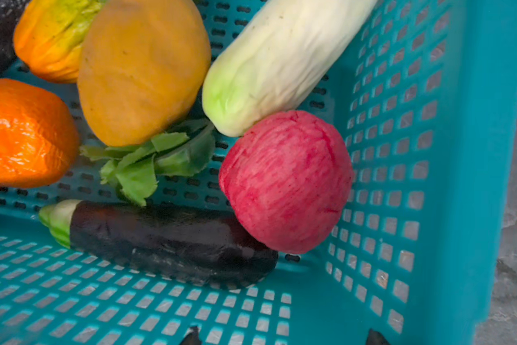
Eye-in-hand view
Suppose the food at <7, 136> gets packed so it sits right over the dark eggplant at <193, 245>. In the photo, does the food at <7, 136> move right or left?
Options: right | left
right
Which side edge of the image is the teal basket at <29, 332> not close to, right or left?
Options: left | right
right
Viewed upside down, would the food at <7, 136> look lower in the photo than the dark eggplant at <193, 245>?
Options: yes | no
yes
